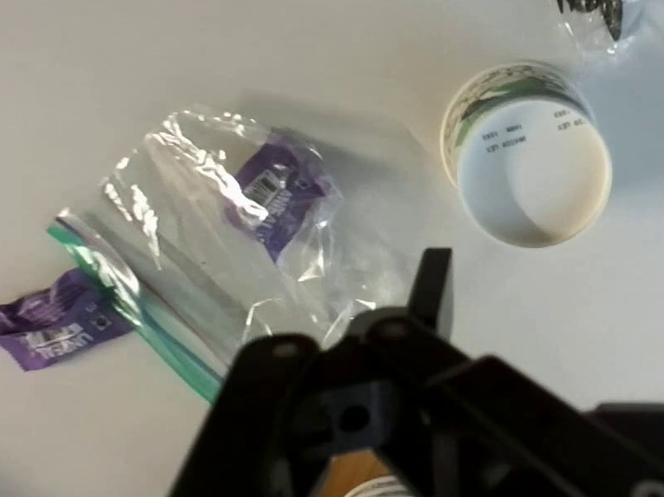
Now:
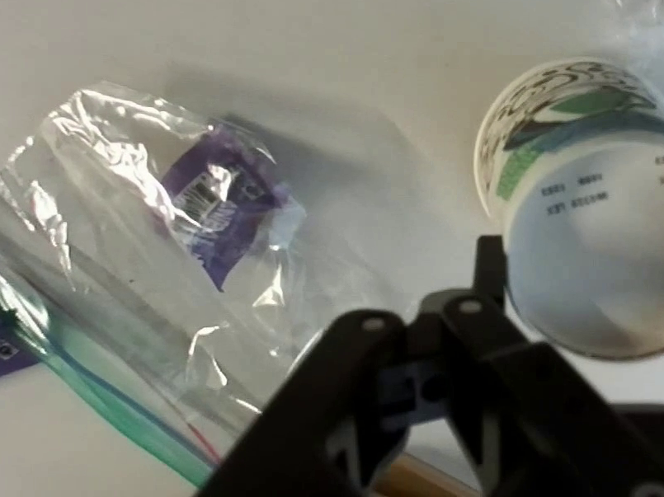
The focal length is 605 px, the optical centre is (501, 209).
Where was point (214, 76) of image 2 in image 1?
[274, 99]
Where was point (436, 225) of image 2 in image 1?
[443, 210]
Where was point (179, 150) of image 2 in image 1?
[250, 152]
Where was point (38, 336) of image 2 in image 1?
[132, 308]
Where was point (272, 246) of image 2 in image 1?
[318, 226]
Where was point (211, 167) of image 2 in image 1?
[273, 165]
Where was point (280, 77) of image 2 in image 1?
[324, 98]
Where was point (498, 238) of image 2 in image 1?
moved
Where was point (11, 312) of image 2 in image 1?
[111, 288]
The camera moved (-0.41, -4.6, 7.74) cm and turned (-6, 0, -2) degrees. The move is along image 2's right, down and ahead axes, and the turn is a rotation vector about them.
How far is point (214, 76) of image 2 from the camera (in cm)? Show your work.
Same point in image 1: (274, 99)
Lens distortion: small
Without the rotation = (274, 99) rotated by (6, 0, 2) degrees = (273, 24)
Parallax in x = 273 − 214 = 59 px
Pixels from centre = 273 − 501 = -228 px
Depth = (focal length × move right − pixels from centre × move ahead) / parallax = (605 × (-0.41) − (-228) × 7.74) / 59 = (-248.05 − (-1764.72)) / 59 = 1516.67 / 59 = 25.7 cm
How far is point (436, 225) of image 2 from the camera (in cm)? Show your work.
Same point in image 1: (443, 210)
Lens distortion: small
Without the rotation = (443, 210) rotated by (6, 0, 2) degrees = (444, 144)
Parallax in y = 144 − 225 = -81 px
Pixels from centre = 144 − 209 = -65 px
Depth = (focal length × move down − pixels from centre × move ahead) / parallax = (605 × (-4.6) − (-65) × 7.74) / (-81) = (-2783 − (-503.1)) / (-81) = -2279.9 / (-81) = 28.1 cm
